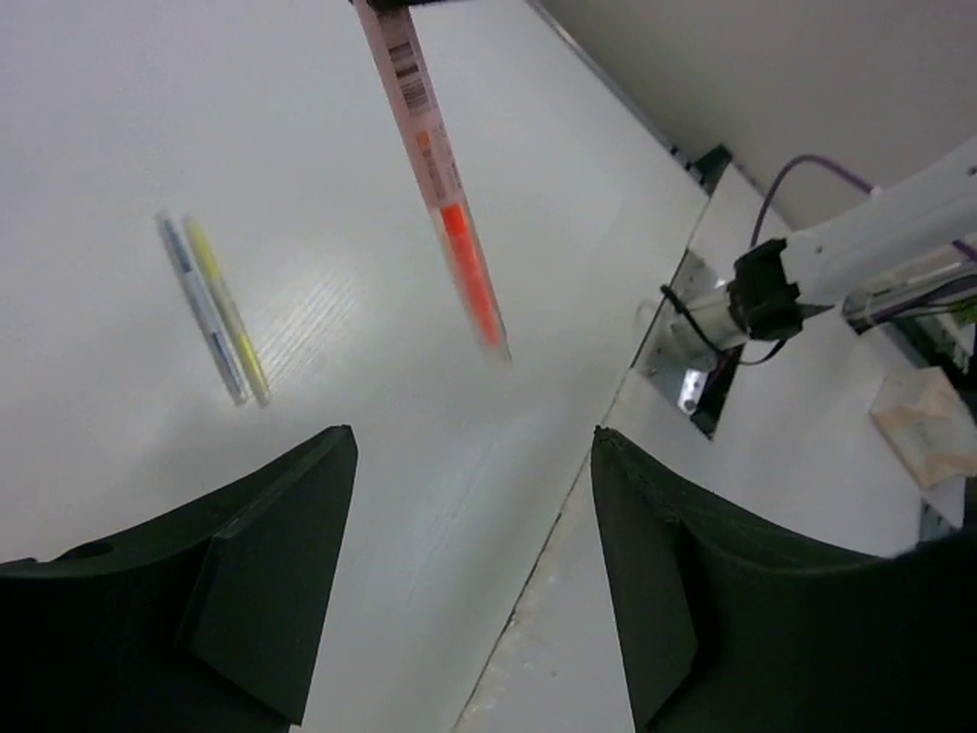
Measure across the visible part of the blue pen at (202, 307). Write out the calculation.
Real size ≈ 15.3 cm
Opposite edges: (161, 212), (243, 401)
Size in the image = √((243 - 161)² + (401 - 212)²) = 206 px
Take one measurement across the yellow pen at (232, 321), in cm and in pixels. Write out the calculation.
Real size ≈ 15.4 cm
Opposite edges: (186, 216), (268, 404)
Size in the image = √((268 - 186)² + (404 - 216)²) = 205 px
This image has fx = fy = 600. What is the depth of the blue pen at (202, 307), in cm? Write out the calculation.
Depth = focal length × real size / size in the image = 600 × 15.3 / 206 = 44.6 cm
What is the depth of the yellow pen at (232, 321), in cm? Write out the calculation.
Depth = focal length × real size / size in the image = 600 × 15.4 / 205 = 45.1 cm
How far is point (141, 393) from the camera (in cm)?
39.7
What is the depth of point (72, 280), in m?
0.395
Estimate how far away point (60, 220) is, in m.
0.401
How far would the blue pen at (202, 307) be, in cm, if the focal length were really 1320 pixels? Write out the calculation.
Depth = focal length × real size / size in the image = 1320 × 15.3 / 206 = 98.0 cm
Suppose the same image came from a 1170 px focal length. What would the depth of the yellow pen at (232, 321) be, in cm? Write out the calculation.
Depth = focal length × real size / size in the image = 1170 × 15.4 / 205 = 87.9 cm
